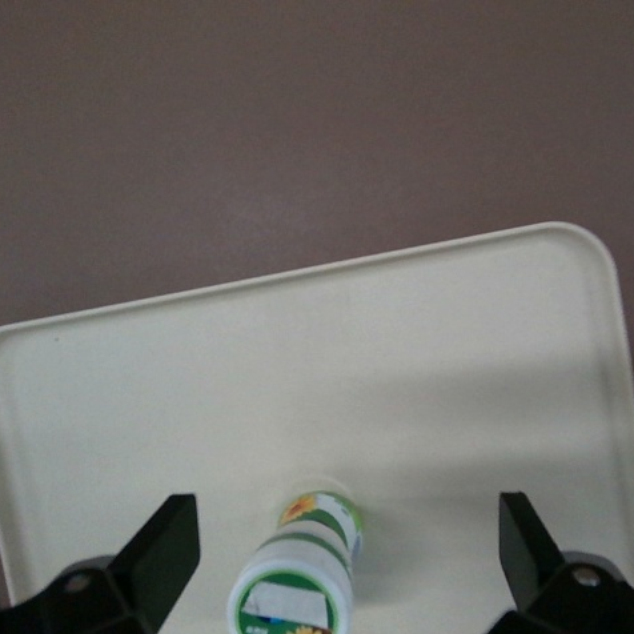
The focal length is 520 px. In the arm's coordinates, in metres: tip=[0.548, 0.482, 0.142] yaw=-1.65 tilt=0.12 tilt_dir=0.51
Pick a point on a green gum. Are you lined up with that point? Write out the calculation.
Green gum: at (295, 580)
Where the gripper would land: (384, 404)
Offset right in the picture ≈ -0.034 m
Offset up in the picture ≈ -0.062 m
Picture right, in the arm's axes = (cos(yaw), sin(yaw)) = (cos(-1.65), sin(-1.65)) = (-0.079, -0.997)
Picture up, in the arm's axes = (-sin(yaw), cos(yaw)) = (0.997, -0.079)
Move = offset right × picture right + offset up × picture up = -0.034 × (-0.079, -0.997) + (-0.062) × (0.997, -0.079) = (-0.059, 0.039) m
Target = tip + move = (0.548, 0.482) + (-0.059, 0.039) = (0.489, 0.521) m
Distance to move = √((-0.059)² + 0.039²) = 0.071 m
Lined up (within 0.02 m)? 0.071 ≥ 0.02, so no
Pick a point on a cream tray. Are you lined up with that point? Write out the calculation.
Cream tray: at (350, 361)
Where the gripper would land: (384, 404)
Offset right in the picture ≈ -0.019 m
Offset up in the picture ≈ 0.025 m
Picture right, in the arm's axes = (cos(yaw), sin(yaw)) = (cos(-1.65), sin(-1.65)) = (-0.079, -0.997)
Picture up, in the arm's axes = (-sin(yaw), cos(yaw)) = (0.997, -0.079)
Move = offset right × picture right + offset up × picture up = -0.019 × (-0.079, -0.997) + 0.025 × (0.997, -0.079) = (0.026, 0.017) m
Target = tip + move = (0.548, 0.482) + (0.026, 0.017) = (0.574, 0.499) m
Distance to move = √(0.026² + 0.017²) = 0.031 m
Lined up (within 0.02 m)? 0.031 ≥ 0.02, so no
